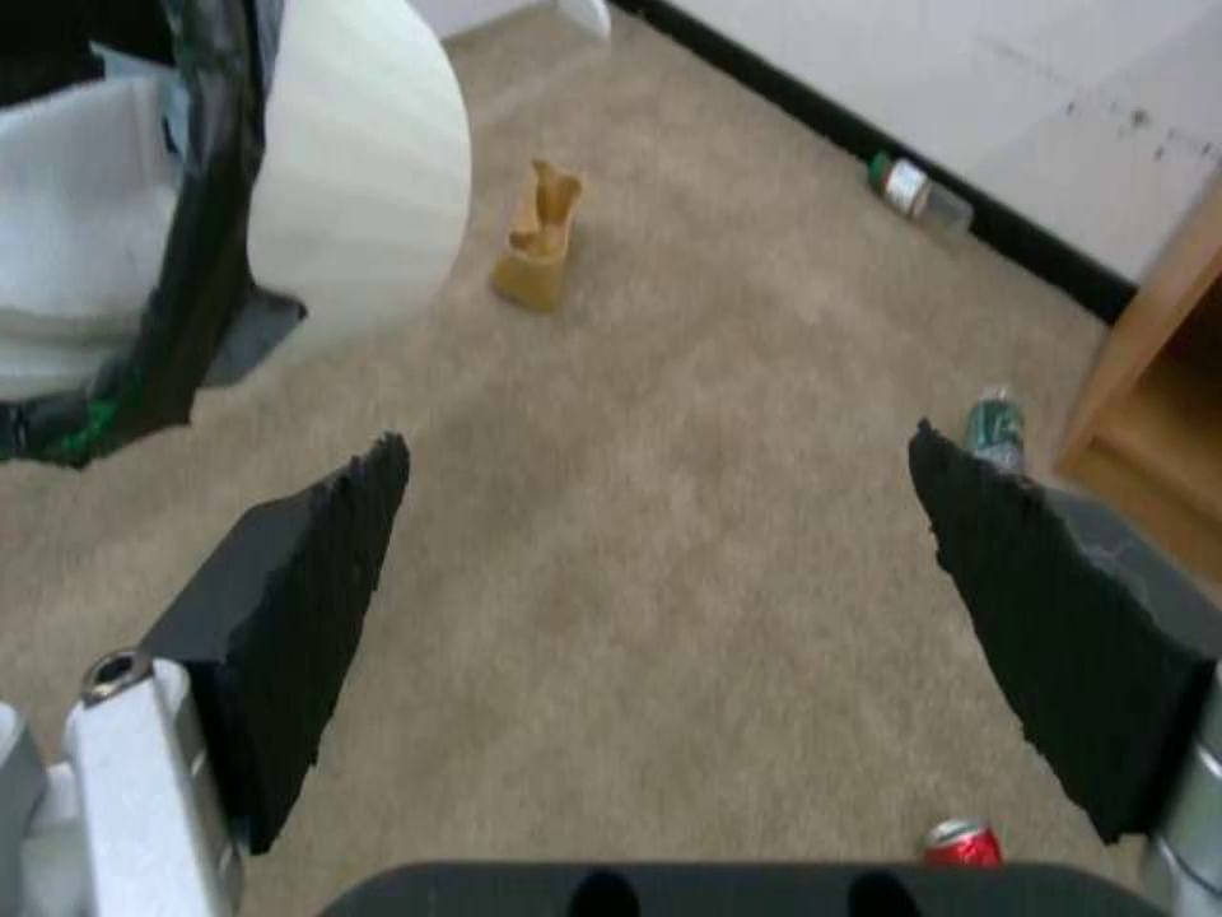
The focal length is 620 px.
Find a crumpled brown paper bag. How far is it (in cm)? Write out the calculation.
Position in the image: (541, 234)
Edges: (511, 226), (569, 246)
Apparent size = sqrt((569 - 511)^2 + (246 - 226)^2) = 61 px
Physical size ≈ 7.4 cm
Depth = focal length * physical size / apparent size = 620 * 7.4 / 61 = 75.2 cm
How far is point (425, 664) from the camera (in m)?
0.549
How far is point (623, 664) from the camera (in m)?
0.568
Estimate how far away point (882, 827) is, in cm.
51.8
